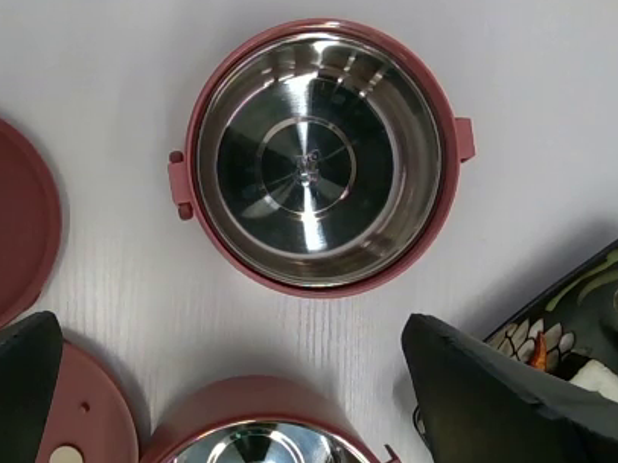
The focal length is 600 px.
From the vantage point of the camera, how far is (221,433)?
1.199ft

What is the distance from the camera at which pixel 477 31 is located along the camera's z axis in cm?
38.9

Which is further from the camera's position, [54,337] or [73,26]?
[73,26]

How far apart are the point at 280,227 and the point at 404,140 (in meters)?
0.09

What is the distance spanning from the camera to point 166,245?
36.1 cm

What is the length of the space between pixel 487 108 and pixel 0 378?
350 mm

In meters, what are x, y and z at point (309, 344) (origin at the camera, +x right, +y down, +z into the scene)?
(0.000, 0.072, 0.377)

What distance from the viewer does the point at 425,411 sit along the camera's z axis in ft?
0.46

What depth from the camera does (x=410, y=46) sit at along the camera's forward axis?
0.38m

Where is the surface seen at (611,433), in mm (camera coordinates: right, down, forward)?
(39, 26, 79)

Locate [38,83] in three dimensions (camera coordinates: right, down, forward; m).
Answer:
(-0.164, -0.090, 0.346)

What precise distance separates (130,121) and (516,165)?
24.6cm

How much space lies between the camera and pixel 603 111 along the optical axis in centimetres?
40.4

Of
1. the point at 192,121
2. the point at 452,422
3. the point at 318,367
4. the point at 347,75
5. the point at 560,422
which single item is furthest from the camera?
the point at 318,367

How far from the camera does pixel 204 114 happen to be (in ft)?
1.01

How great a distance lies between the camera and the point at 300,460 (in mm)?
367

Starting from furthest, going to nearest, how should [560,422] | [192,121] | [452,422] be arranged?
[192,121] → [452,422] → [560,422]

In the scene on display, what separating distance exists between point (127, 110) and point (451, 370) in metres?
0.29

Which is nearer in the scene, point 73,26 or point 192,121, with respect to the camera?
point 192,121

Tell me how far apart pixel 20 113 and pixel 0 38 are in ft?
0.15

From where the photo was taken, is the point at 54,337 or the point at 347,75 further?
the point at 347,75

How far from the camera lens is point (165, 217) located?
0.36 meters

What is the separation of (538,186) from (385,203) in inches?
4.13
